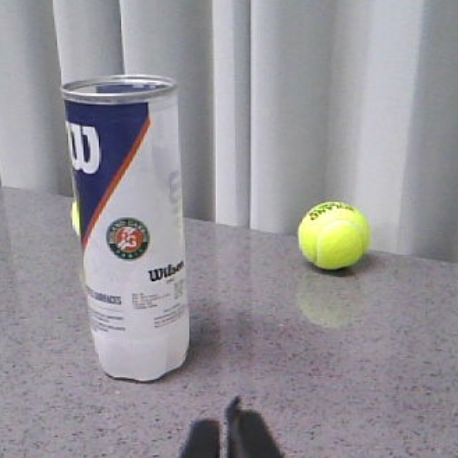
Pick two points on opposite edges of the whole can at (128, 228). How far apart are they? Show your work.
True size ~ 6.9 cm
Endpoints: (80, 234), (182, 222)
Size in pixels = sqrt((182 - 80)**2 + (234 - 222)**2) = 103 px
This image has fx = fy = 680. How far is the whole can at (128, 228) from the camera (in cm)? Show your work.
Distance from the camera = focal length * true size / size in pixels = 680 * 6.9 / 103 = 45.6 cm
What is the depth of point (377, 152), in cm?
70.2
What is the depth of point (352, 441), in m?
0.439
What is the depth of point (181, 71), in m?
0.772
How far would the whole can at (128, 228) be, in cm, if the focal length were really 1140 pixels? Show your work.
Distance from the camera = focal length * true size / size in pixels = 1140 * 6.9 / 103 = 76.4 cm
